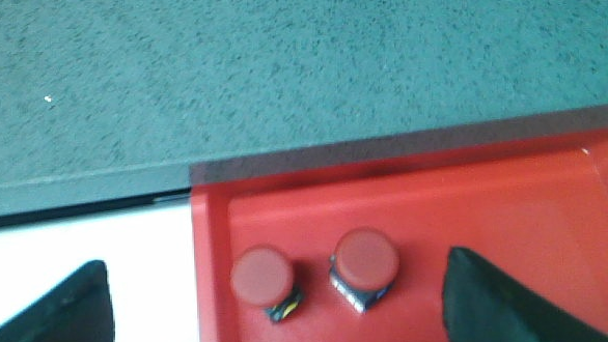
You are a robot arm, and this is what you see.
lateral gap from the fingertips to the red button at (263, 274)	10 millimeters to the left.
side offset from the gripper to the red tray at (526, 202)	184 millimeters to the right.
remaining stroke from the gripper tips to the red tray at (526, 202)	250 millimeters.
